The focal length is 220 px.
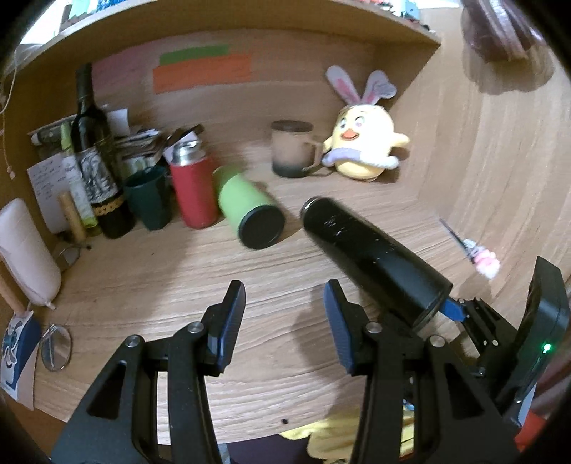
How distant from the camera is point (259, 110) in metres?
0.443

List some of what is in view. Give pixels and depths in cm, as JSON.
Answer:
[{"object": "green tumbler", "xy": [248, 211], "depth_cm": 26.0}, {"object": "chick plush", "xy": [364, 143], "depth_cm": 40.8}, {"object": "desk", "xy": [178, 286], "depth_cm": 24.0}, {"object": "lidded mug", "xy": [293, 148], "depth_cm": 43.1}]

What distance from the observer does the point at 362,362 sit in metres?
0.064

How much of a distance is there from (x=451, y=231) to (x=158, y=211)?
0.523 metres

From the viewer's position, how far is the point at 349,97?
0.444 m

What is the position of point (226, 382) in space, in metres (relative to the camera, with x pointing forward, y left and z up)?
(0.155, 0.052, -0.134)

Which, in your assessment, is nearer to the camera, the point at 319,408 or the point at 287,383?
the point at 319,408

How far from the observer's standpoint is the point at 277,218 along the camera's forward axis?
283mm

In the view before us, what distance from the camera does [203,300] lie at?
0.742 ft

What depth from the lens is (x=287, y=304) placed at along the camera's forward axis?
0.750 feet

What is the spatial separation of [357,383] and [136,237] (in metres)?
0.374

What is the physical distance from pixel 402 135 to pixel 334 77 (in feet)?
0.695

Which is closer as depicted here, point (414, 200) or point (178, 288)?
point (178, 288)

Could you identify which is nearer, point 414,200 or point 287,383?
point 287,383

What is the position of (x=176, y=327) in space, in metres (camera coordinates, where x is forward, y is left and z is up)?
(0.194, 0.115, -0.102)

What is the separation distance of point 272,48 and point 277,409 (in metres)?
0.591

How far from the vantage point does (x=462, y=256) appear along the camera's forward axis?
11.11 inches

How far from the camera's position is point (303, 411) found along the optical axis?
13.6 centimetres
